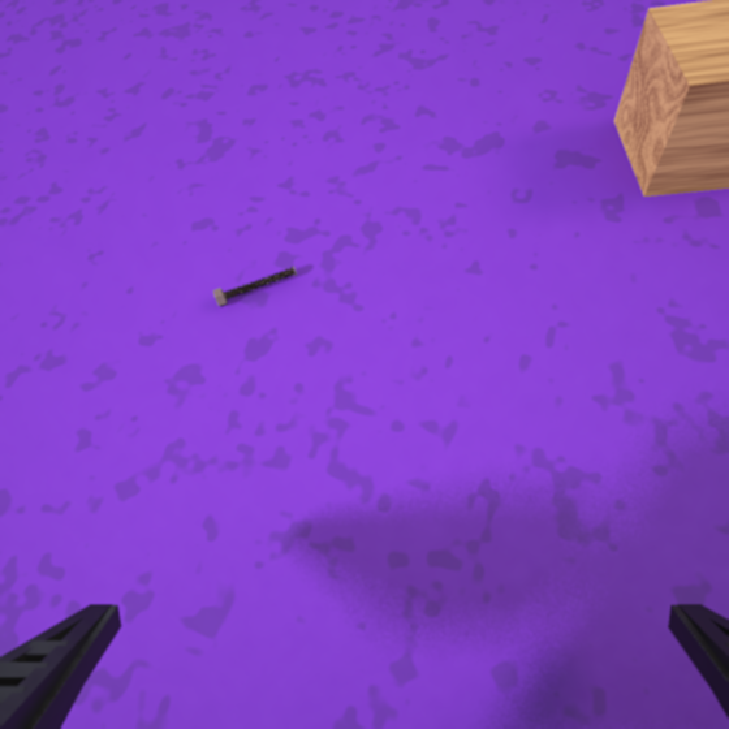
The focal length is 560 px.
Q1. How far is the bolt at pixel (x=250, y=285) from pixel (x=398, y=602)? (Unit: cm) Round it.
A1. 9 centimeters

Q2. How far is pixel (x=38, y=115) from the block at pixel (x=678, y=100)? (Unit: cm) Round it.
A2. 22 centimeters

Q3. How far is pixel (x=352, y=73) from pixel (x=556, y=560)? (Unit: cm) Round it.
A3. 18 centimeters

Q4. How far is pixel (x=491, y=671) from pixel (x=221, y=707)? (Unit: cm) Round it.
A4. 5 centimeters

